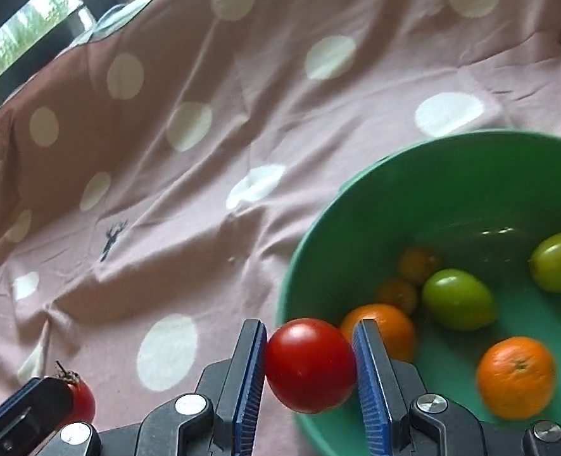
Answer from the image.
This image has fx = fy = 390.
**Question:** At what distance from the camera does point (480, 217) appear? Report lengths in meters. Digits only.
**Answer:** 0.230

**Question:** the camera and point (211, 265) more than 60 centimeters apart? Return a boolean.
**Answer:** false

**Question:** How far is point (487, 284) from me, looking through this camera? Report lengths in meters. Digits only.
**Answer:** 0.221

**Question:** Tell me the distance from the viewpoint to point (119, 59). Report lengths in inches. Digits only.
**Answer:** 20.8

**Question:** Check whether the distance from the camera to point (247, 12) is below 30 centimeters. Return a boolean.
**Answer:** false

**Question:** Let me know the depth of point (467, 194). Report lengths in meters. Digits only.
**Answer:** 0.226

